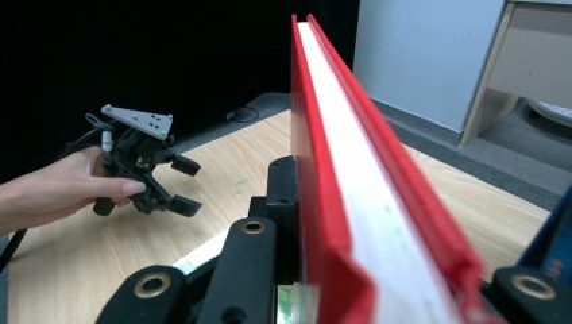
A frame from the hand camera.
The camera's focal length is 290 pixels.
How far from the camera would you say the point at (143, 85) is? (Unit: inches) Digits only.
51.4
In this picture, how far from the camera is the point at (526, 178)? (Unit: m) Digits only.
1.288
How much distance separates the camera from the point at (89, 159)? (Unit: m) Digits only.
0.354
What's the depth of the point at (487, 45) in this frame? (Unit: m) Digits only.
1.231
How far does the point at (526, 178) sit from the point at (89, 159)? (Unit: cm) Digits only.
161.0
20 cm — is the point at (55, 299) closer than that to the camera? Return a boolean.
False
